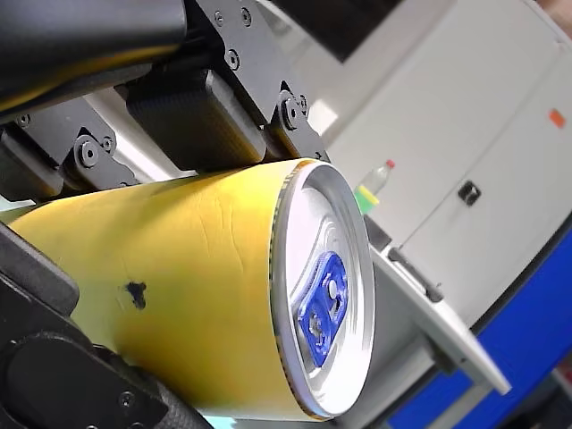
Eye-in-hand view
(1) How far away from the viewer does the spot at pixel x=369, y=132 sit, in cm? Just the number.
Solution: 222.4
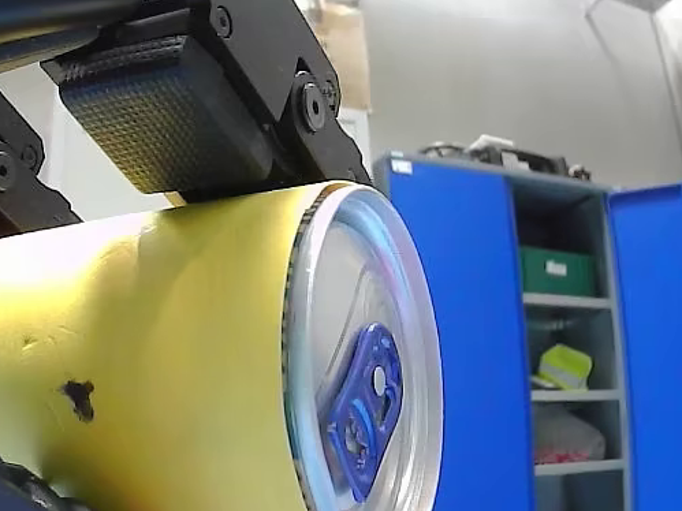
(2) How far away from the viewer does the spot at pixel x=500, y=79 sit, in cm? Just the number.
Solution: 342.8
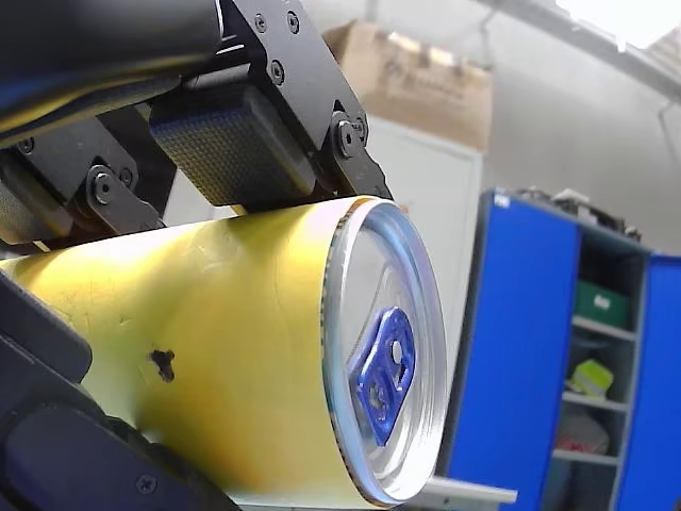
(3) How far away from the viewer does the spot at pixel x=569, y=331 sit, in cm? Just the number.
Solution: 247.8
